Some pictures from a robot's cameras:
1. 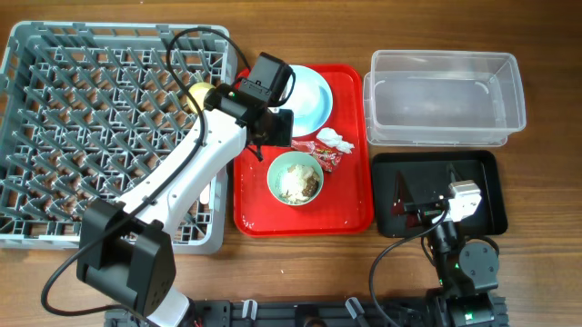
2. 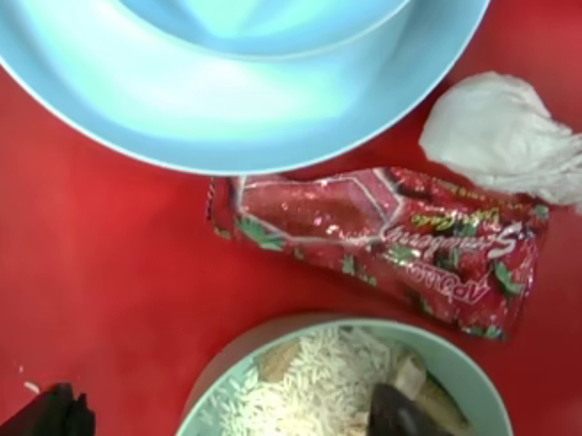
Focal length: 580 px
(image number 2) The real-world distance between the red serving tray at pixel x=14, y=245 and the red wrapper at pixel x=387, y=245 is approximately 13.6 cm.
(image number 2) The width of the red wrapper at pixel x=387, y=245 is 4.3 cm.
